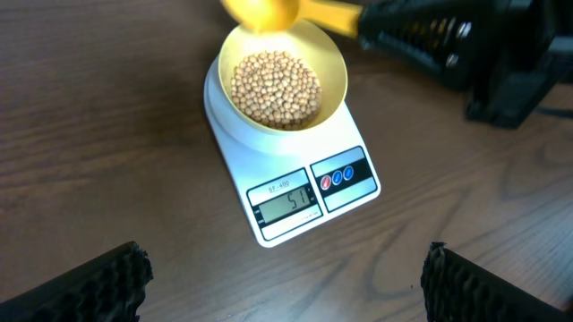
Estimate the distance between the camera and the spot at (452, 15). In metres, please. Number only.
0.170

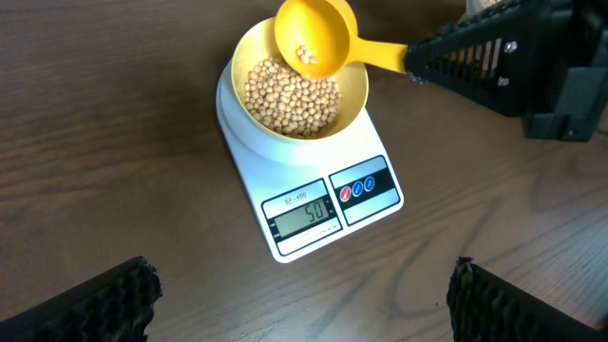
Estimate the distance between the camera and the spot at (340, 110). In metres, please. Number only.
0.303

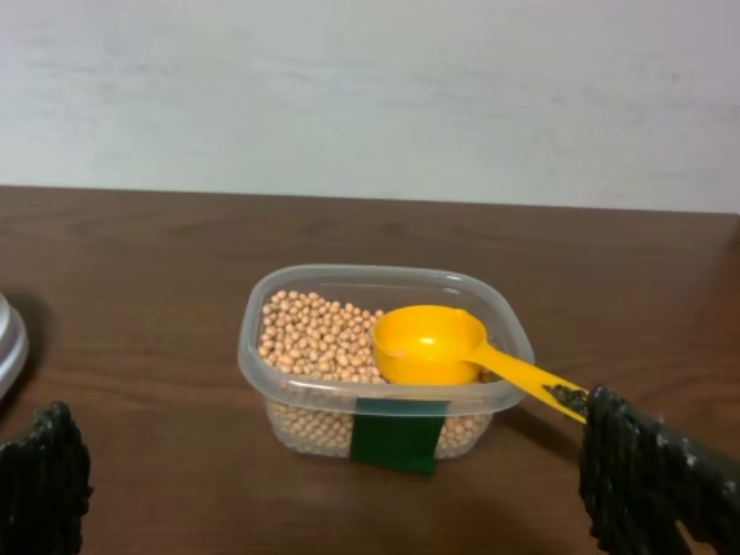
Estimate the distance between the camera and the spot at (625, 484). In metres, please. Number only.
0.089

